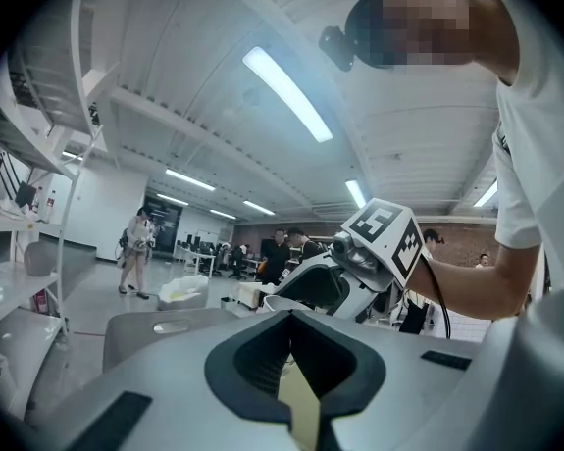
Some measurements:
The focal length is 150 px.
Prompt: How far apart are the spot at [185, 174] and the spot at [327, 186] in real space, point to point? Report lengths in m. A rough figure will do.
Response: Around 4.0 meters

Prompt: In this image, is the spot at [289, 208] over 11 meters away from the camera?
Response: No

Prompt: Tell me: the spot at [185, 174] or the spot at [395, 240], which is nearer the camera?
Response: The spot at [395, 240]

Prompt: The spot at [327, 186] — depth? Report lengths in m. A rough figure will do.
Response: Around 3.5 meters

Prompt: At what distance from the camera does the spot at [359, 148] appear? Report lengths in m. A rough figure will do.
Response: Around 1.8 meters

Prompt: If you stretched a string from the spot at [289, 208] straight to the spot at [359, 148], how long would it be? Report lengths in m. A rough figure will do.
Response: Around 3.3 meters

